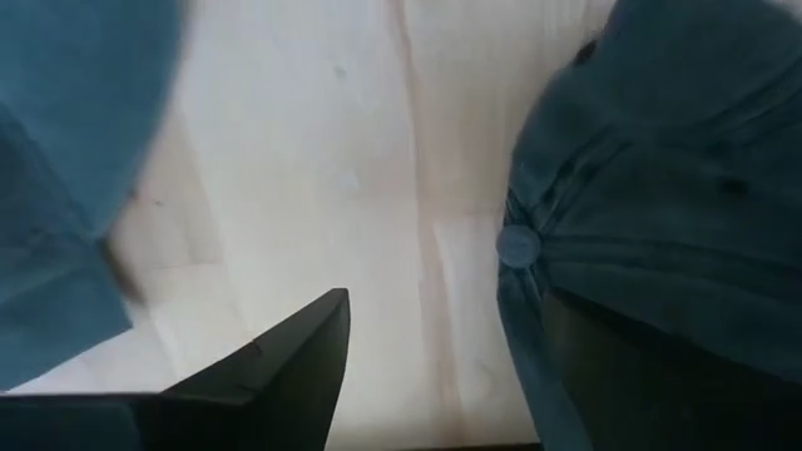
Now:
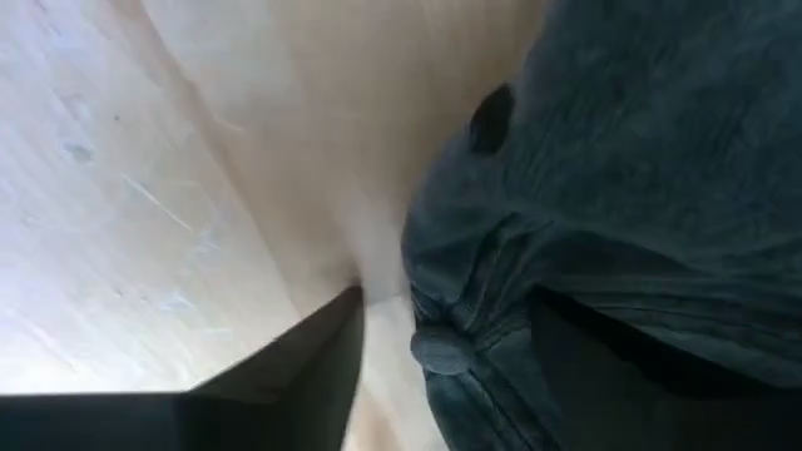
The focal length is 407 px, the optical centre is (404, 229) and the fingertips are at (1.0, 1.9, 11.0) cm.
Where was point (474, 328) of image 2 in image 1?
[544, 231]
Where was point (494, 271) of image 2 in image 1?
[567, 190]
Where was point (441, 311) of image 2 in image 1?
[525, 213]
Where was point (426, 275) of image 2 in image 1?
[524, 174]
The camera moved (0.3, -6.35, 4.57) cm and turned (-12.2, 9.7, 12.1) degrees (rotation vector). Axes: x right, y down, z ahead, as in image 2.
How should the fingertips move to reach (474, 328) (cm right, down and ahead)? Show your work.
Same point in image 1: (544, 231)
Lens distortion: small
Without the rotation = (544, 231) rotated by (12.2, -9.7, -12.1) degrees = (462, 123)
Shift in y = 123 − 328 = -205 px
Pixels from centre = 123 − 229 = -106 px
Depth = (focal length × move down − pixels from centre × move ahead) / shift = (407 × (-6.35) − (-106) × 4.57) / (-205) = (-2584.45 − (-484.42)) / (-205) = -2100.03 / (-205) = 10.2 cm
Right of the camera = (x − centre x) × depth / focal length = (474 − 404) × 10.2 / 407 = 1.8 cm
Down from the camera = (y − centre y) × depth / focal length = (328 − 229) × 10.2 / 407 = 2.5 cm
From the fingertips = (right, down, depth) − fingertips = (1.8, 2.5, 10.2) − (1.0, 1.9, 11.0) = (0.8, 0.6, -0.8) cm
Between the fingers? yes
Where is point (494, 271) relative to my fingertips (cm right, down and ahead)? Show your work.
Same point in image 1: (567, 190)
Lens distortion: small
Without the rotation = (567, 190) rotated by (12.2, -9.7, -12.1) degrees = (477, 77)
Shift in y = 77 − 271 = -194 px
Pixels from centre = 77 − 229 = -152 px
Depth = (focal length × move down − pixels from centre × move ahead) / shift = (407 × (-6.35) − (-152) × 4.57) / (-194) = (-2584.45 − (-694.64)) / (-194) = -1889.81 / (-194) = 9.7 cm
Right of the camera = (x − centre x) × depth / focal length = (494 − 404) × 9.7 / 407 = 2.1 cm
Down from the camera = (y − centre y) × depth / focal length = (271 − 229) × 9.7 / 407 = 1.0 cm
From the fingertips = (right, down, depth) − fingertips = (2.1, 1.0, 9.7) − (1.0, 1.9, 11.0) = (1.1, -0.9, -1.3) cm
Between the fingers? maybe
